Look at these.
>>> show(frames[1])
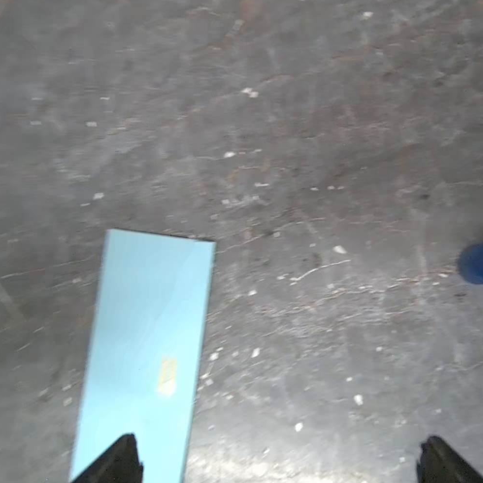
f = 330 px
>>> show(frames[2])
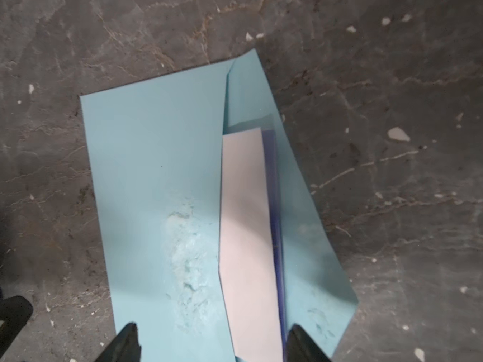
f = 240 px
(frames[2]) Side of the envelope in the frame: left.
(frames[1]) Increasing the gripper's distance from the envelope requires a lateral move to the right.
